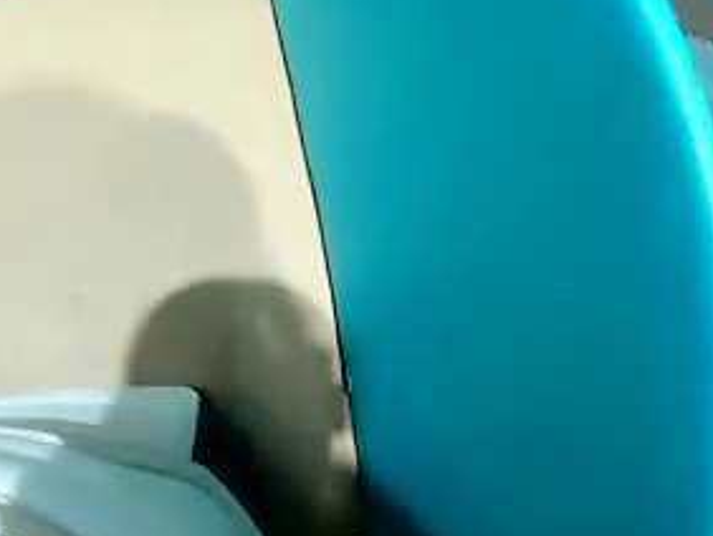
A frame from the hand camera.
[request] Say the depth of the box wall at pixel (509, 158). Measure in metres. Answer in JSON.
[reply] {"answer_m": 0.081}
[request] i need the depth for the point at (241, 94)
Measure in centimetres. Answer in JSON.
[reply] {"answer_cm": 17.5}
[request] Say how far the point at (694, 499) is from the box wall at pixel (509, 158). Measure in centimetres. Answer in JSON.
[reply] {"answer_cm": 5.5}
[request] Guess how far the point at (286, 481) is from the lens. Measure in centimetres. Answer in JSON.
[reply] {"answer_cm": 16.0}
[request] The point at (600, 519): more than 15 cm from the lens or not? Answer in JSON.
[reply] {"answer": false}
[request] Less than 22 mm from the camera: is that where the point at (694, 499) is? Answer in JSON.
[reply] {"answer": false}
